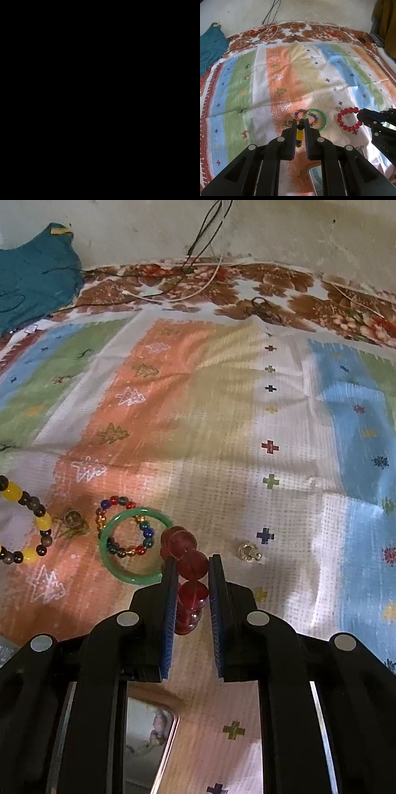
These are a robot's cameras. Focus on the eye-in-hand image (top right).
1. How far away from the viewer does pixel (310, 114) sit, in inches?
~11.2 inches
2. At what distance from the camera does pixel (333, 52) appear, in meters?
~0.506 meters
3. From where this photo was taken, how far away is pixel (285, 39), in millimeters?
~561 millimeters
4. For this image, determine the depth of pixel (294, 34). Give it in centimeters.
~60.4 centimeters
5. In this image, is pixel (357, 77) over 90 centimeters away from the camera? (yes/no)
no
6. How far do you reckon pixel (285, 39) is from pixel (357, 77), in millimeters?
~525 millimeters
